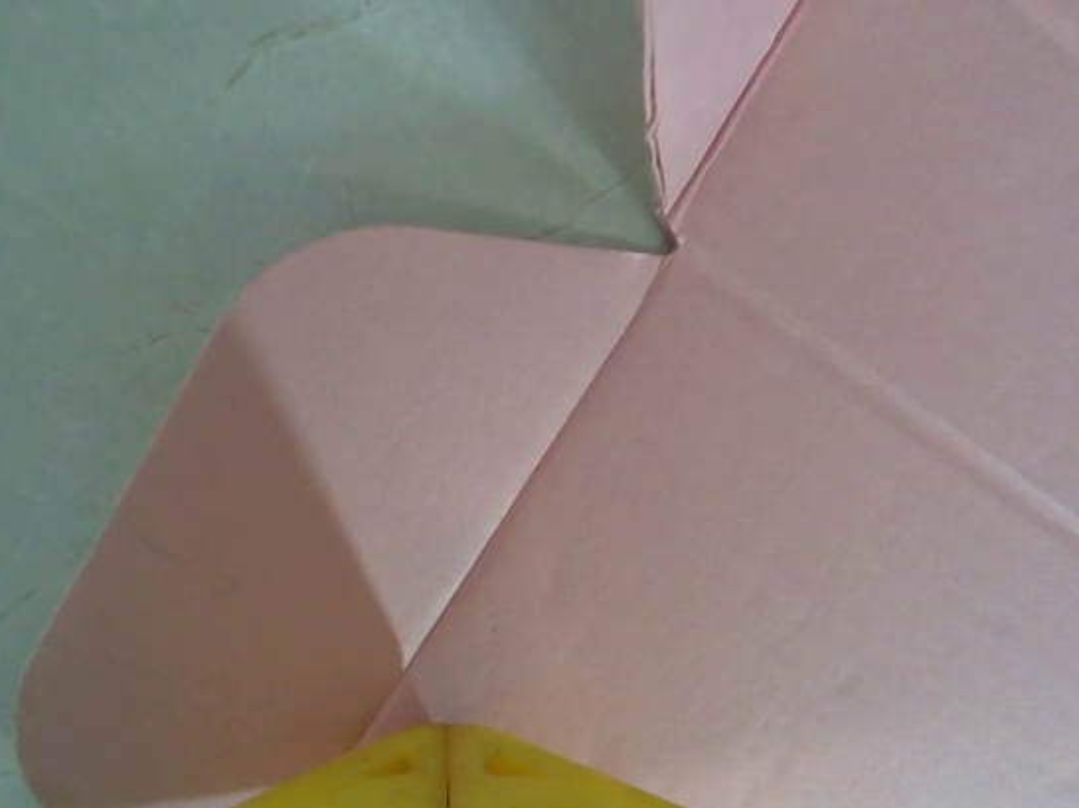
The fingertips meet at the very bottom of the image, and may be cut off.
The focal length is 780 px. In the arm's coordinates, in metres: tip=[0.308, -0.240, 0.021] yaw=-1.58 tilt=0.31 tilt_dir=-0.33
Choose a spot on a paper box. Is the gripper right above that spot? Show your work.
Paper box: at (769, 536)
Where the gripper would land: (445, 758)
Gap right in the picture ≈ 0.039 m
Gap up in the picture ≈ 0.027 m
Picture right, in the arm's axes = (cos(yaw), sin(yaw)) = (cos(-1.58), sin(-1.58)) = (-0.009, -1.000)
Picture up, in the arm's axes = (-sin(yaw), cos(yaw)) = (1.000, -0.009)
Move = gap right × picture right + gap up × picture up = 0.039 × (-0.009, -1.000) + 0.027 × (1.000, -0.009) = (0.027, -0.039) m
Target = tip + move = (0.308, -0.240) + (0.027, -0.039) = (0.335, -0.279) m
Distance to move = √(0.027² + (-0.039)²) = 0.047 m
Lined up (within 0.02 m)? 0.047 ≥ 0.02, so no
